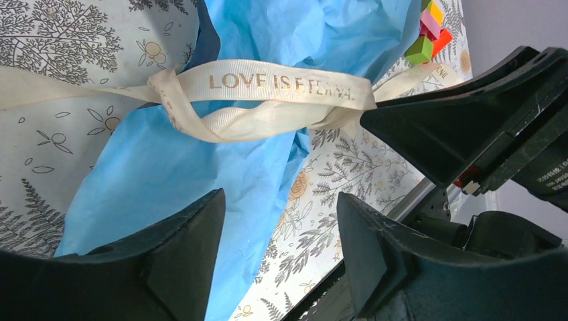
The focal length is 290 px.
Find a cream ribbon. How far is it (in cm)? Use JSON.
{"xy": [316, 99], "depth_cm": 19.3}
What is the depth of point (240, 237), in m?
0.19
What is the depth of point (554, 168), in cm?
17.9
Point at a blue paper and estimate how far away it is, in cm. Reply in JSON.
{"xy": [159, 168], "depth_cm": 15.9}
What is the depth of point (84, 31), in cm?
18.2
